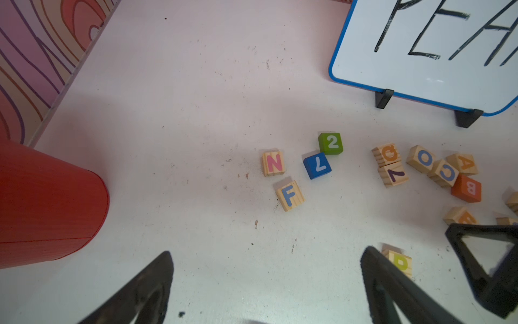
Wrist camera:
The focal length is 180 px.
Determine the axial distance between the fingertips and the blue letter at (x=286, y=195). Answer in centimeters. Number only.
13.5
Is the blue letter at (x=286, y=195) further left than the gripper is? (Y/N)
N
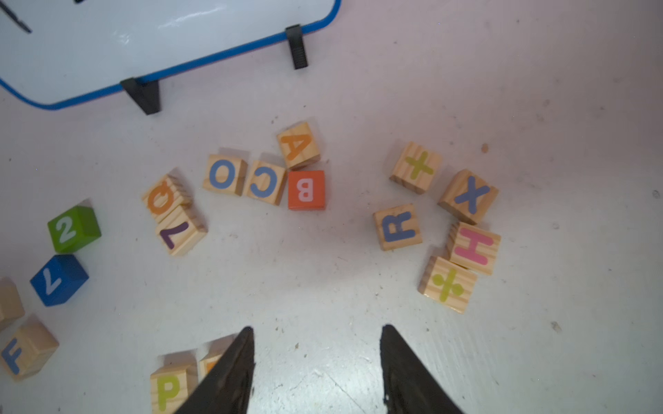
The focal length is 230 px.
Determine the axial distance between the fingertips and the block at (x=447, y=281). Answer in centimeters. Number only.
7.1
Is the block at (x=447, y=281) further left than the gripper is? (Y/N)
N
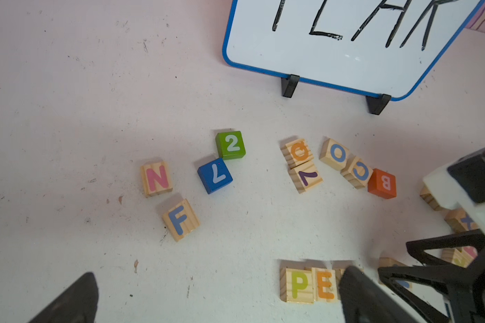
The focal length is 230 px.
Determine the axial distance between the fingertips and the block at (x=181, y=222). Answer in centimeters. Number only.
11.8
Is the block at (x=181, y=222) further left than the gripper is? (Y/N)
Y
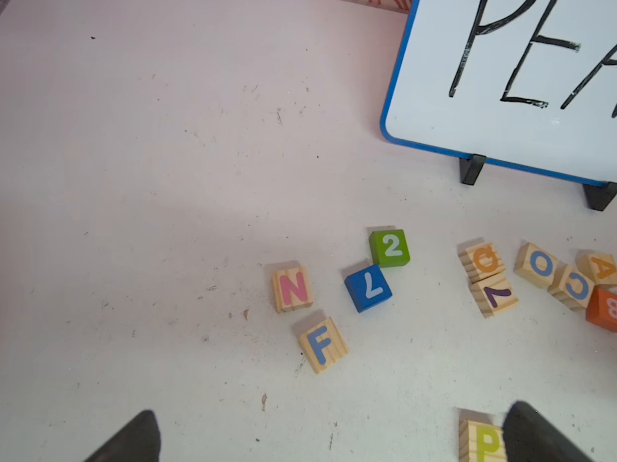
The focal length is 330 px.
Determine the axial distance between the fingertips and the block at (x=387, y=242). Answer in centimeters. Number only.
20.2
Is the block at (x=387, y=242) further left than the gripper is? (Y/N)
N
